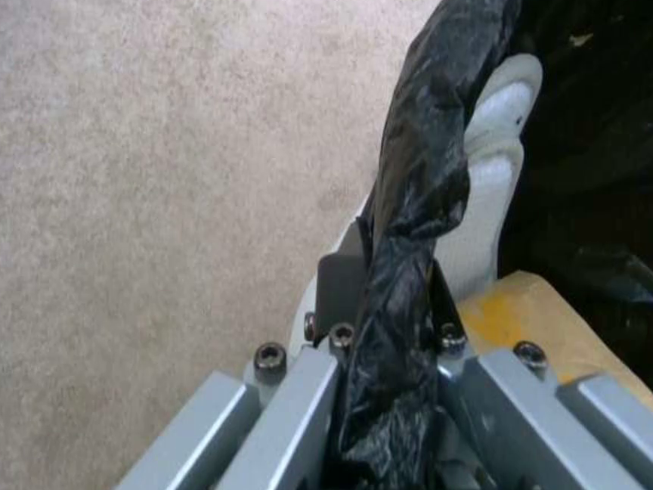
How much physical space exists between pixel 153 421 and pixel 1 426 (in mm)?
112

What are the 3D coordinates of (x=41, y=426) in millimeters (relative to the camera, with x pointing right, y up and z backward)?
(-236, -113, -312)

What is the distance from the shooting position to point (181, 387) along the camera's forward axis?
1.139 feet

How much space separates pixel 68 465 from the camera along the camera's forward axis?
307mm

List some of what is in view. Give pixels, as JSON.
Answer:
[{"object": "black bag", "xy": [416, 203]}]

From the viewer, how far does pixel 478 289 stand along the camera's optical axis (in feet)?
0.62

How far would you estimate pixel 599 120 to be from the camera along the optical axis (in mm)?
171

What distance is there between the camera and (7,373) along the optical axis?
0.32m

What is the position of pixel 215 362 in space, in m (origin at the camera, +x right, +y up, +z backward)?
(-0.108, -0.085, -0.361)

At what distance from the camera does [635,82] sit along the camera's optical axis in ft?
0.52

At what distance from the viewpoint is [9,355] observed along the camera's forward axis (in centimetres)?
32.2

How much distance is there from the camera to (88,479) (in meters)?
0.31
